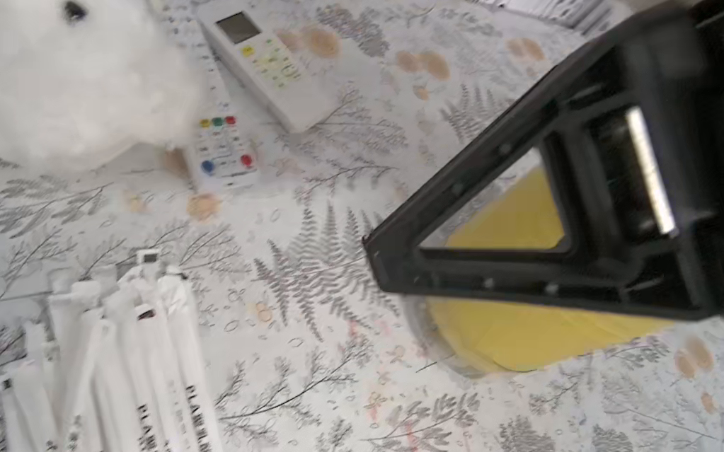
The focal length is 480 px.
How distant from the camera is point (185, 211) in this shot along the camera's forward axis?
12.35 inches

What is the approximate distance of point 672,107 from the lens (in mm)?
113

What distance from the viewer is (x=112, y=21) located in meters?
0.244

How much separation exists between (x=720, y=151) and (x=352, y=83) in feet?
1.248

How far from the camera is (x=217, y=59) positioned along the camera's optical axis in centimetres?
39.1

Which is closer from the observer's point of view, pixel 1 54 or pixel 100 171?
pixel 1 54

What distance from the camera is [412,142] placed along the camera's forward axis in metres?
0.473

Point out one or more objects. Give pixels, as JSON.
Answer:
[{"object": "container", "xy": [514, 335]}]

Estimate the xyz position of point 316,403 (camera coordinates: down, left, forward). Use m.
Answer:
(0.108, 0.031, 0.303)

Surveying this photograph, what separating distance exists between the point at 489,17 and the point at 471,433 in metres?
0.514

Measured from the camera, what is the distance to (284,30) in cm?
45.3

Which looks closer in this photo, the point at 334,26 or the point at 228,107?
the point at 228,107

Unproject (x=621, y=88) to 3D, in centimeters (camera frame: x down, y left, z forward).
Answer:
(-2.8, -5.6, 11.6)

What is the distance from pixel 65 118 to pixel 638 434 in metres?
0.505

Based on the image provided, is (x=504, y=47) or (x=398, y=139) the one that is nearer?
(x=398, y=139)

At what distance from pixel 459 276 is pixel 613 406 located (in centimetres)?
39.2

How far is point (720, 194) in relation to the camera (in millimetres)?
115

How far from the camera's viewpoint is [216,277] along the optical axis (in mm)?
305
